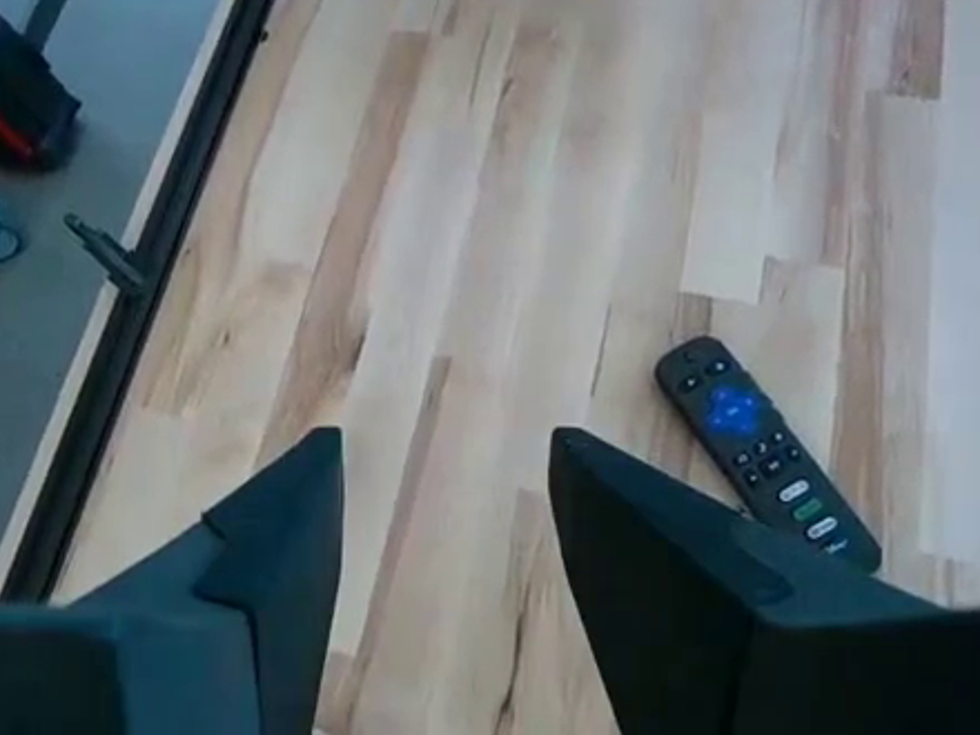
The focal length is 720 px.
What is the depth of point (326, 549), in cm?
8.6
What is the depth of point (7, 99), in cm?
140.2
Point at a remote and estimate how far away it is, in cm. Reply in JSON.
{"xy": [791, 497], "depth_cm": 35.8}
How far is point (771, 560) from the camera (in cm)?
6.5
